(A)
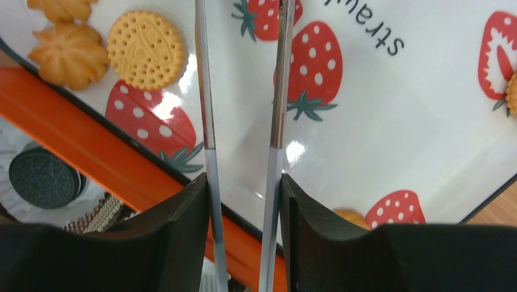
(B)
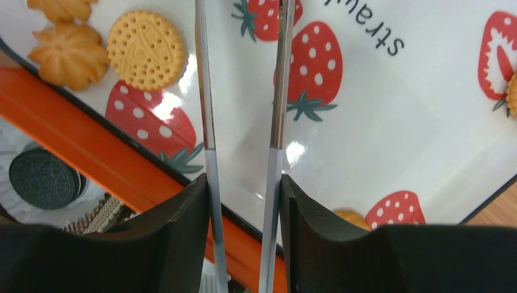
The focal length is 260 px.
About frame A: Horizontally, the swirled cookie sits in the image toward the left.
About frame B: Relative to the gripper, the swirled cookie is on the left.
